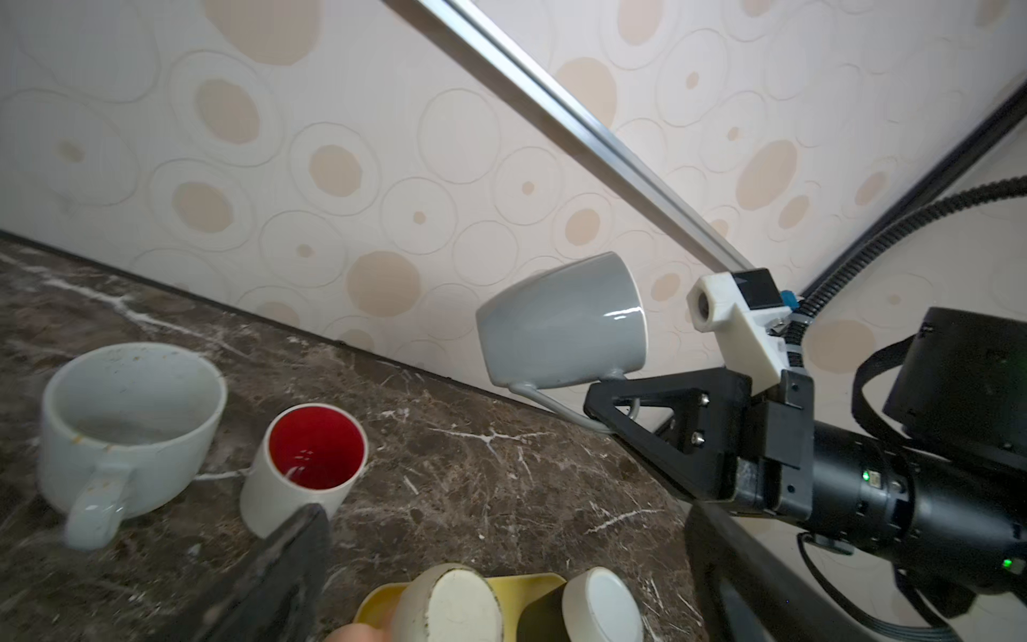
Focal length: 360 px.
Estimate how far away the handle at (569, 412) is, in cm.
21.8
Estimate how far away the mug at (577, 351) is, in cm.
22.4
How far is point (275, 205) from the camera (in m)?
0.447
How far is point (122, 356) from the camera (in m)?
0.265
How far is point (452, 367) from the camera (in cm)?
65.9
